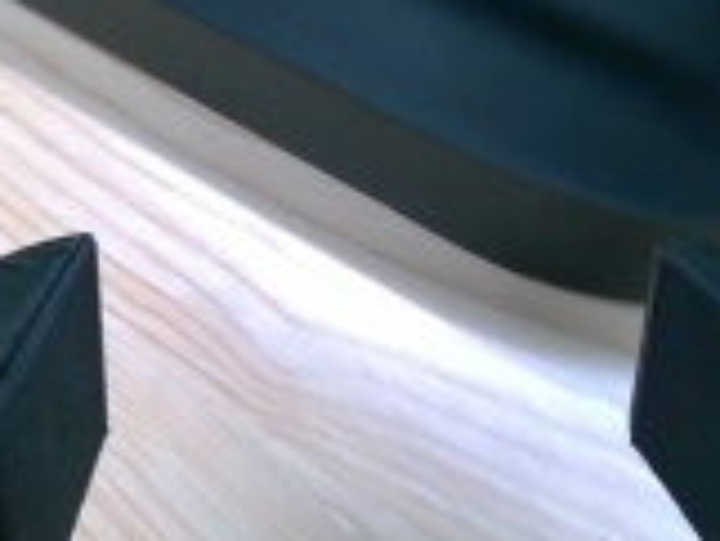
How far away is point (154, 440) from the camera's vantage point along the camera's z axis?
164 mm

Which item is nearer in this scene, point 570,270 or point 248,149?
point 570,270

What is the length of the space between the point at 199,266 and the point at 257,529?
5.0 cm

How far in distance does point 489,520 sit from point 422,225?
55mm

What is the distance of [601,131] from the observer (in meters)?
0.19

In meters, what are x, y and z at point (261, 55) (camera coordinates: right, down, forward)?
(-0.017, -0.037, 0.167)

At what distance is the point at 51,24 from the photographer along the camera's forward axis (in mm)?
209

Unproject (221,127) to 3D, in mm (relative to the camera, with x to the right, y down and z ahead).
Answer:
(-28, -29, 194)

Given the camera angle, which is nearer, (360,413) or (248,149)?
(360,413)

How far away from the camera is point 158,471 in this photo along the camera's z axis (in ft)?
0.53

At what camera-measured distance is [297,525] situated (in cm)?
15.7

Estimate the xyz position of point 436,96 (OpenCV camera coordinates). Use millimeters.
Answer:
(15, -35, 195)

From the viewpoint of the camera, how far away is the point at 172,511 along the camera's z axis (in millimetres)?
159

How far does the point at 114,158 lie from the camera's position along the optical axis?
19.2 centimetres

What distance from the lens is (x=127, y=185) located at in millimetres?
189

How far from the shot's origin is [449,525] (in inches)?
6.14

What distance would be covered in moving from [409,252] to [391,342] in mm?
18

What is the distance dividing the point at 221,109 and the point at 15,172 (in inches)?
1.71

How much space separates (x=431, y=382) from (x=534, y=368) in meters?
0.02

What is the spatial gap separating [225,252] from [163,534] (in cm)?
5.3

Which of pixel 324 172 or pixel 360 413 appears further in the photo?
pixel 324 172
